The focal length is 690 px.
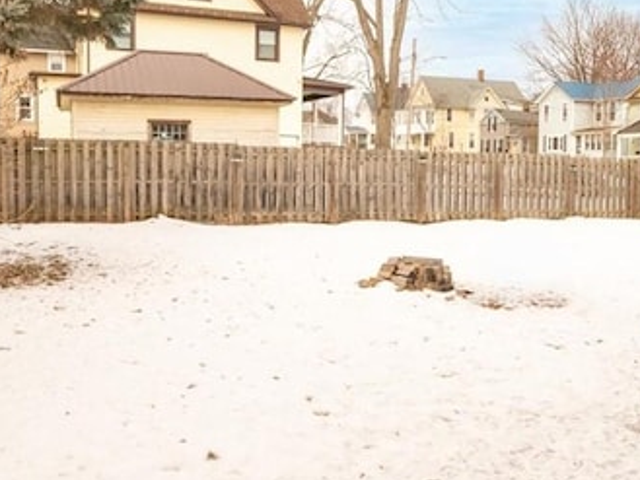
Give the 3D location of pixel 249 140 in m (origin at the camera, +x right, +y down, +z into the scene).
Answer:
(-2.17, -3.03, 20.86)

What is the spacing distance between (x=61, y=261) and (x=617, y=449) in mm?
7688

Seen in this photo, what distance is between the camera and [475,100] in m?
62.4

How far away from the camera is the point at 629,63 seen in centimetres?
5178

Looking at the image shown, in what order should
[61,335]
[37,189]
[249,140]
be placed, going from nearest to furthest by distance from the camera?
[61,335] < [37,189] < [249,140]

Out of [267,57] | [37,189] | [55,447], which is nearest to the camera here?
[55,447]

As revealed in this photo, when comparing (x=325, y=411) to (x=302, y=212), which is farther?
(x=302, y=212)

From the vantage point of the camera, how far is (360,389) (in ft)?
16.6

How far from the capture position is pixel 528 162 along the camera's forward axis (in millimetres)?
16514

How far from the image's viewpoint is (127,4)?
32.9 feet

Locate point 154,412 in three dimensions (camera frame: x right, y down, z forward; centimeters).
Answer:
(-107, 111, 443)

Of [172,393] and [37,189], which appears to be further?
[37,189]

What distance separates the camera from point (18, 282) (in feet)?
26.5

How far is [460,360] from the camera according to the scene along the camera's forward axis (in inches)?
229

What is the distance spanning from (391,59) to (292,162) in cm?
1051

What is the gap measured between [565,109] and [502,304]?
45242mm

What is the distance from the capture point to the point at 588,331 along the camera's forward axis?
22.8 ft

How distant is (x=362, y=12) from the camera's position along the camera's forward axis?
24.2 m

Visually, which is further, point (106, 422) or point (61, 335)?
point (61, 335)

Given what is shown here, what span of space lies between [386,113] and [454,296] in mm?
16649

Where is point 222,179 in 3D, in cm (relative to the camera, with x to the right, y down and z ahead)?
(-206, -127, 1437)

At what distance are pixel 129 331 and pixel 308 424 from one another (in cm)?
254

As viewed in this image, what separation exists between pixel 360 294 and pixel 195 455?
175 inches
